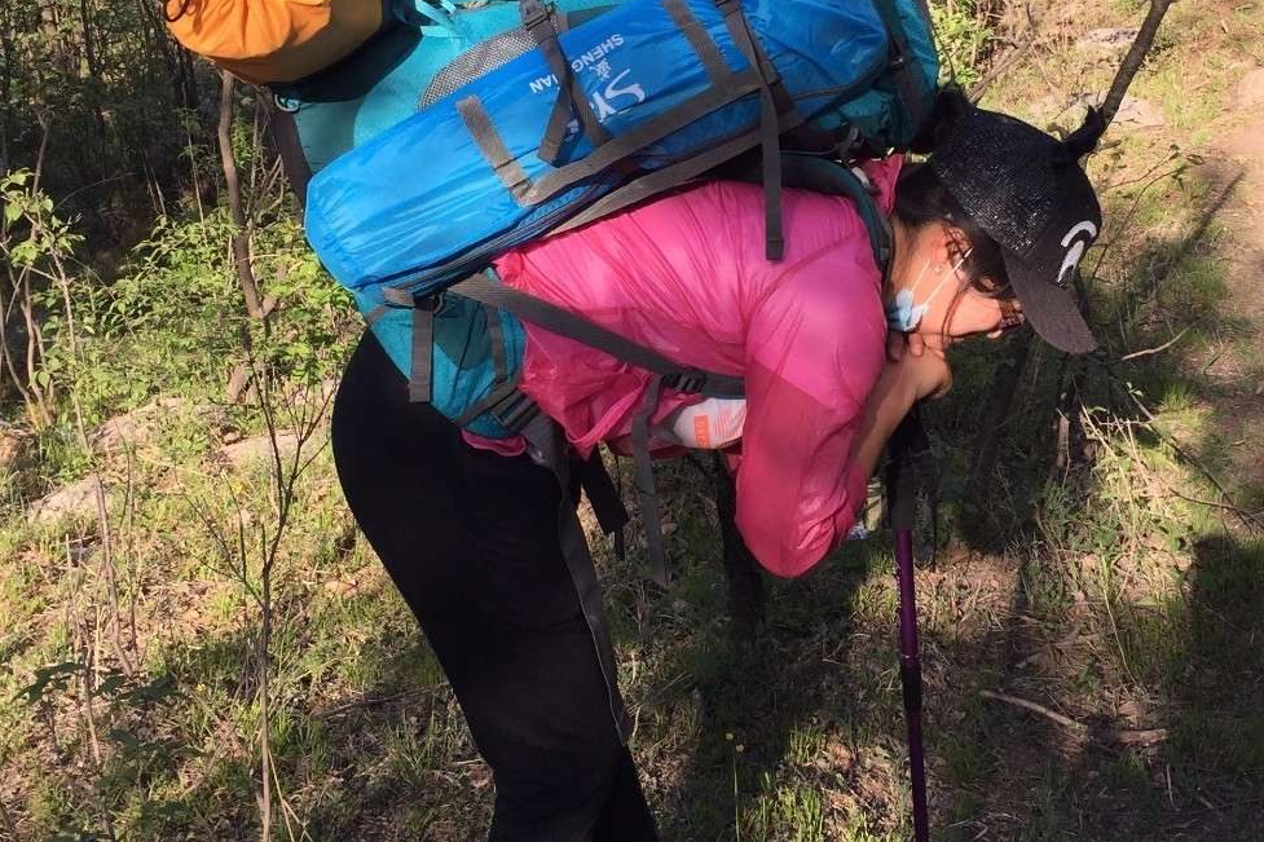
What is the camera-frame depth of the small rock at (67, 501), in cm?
479.7
